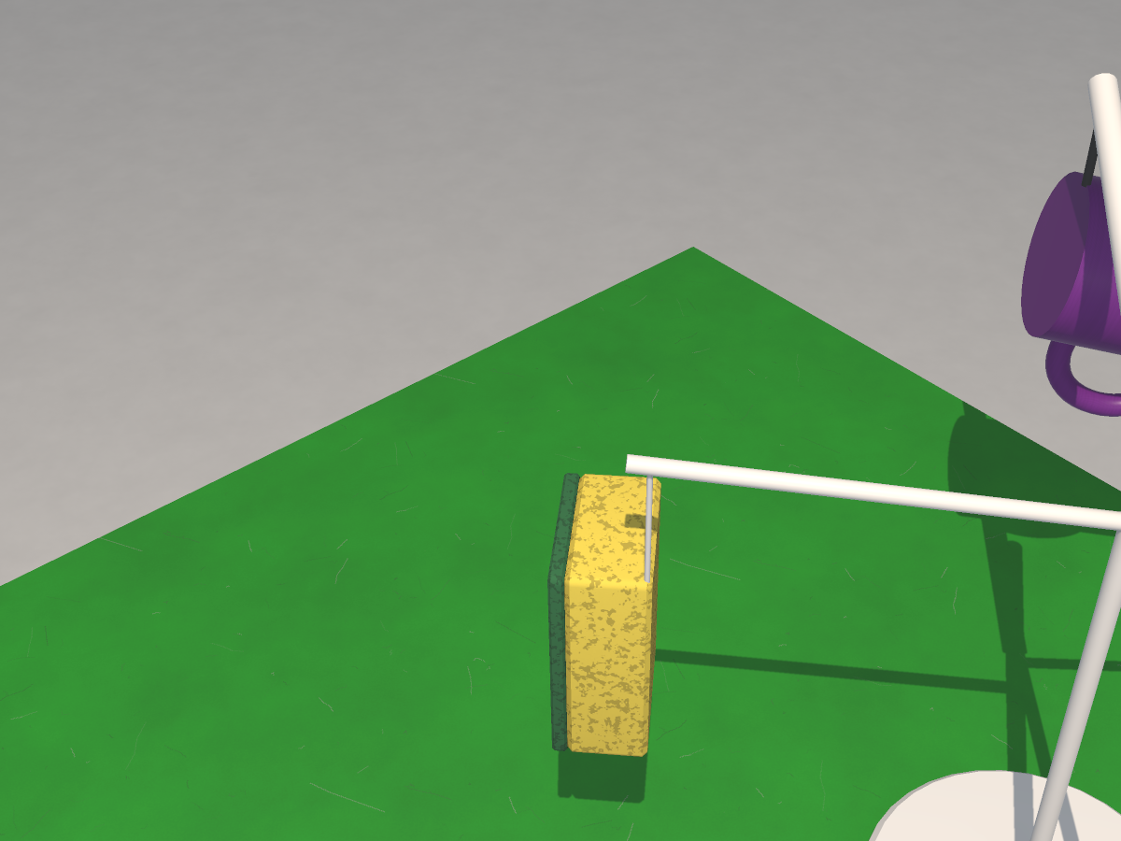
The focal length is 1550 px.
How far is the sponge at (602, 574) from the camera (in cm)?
60.8
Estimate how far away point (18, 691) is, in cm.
76.1
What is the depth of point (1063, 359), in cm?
63.8
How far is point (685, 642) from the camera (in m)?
0.780
